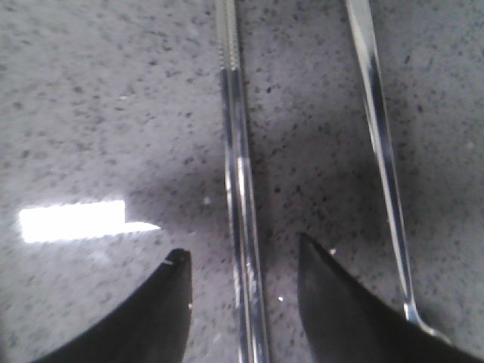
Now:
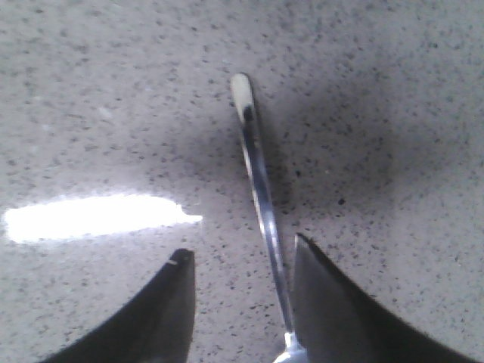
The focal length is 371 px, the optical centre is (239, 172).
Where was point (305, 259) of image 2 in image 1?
on the gripper
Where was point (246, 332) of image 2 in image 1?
hidden
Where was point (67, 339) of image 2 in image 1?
hidden
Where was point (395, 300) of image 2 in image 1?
out of view
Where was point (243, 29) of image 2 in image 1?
out of view
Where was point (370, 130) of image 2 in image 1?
out of view
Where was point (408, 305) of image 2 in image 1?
out of view
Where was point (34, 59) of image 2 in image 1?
out of view
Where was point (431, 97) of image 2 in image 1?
out of view
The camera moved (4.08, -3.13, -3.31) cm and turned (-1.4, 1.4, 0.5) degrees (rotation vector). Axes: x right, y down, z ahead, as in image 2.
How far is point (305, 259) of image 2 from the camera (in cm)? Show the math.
Same point in image 1: it moves with the camera, so can't triangulate
Estimated depth ≈ 10.2 cm
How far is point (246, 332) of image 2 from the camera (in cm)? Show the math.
Same point in image 1: hidden, so can't triangulate
Estimated depth ≈ 20.1 cm
